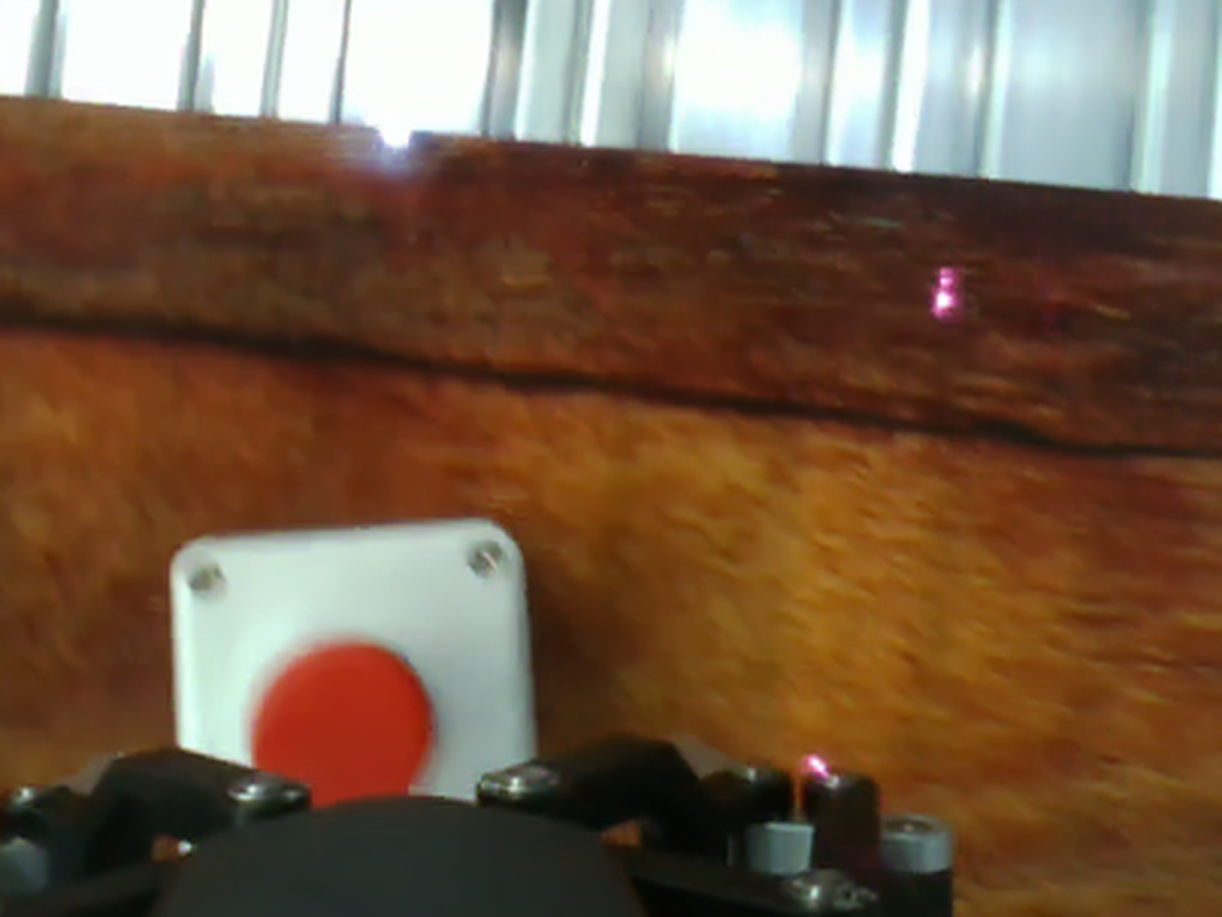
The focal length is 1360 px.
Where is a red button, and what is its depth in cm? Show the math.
Pixel: (343, 721)
Edge pixels: (255, 724), (431, 724)
Span in the image = 431 - 255 = 176 px
Real span ≈ 3.2 cm
Depth = focal length · real span / span in the image = 1360 · 3.2 / 176 = 24.7 cm
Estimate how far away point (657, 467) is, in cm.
34.4
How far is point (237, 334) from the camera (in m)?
0.350
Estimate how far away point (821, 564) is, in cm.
34.1
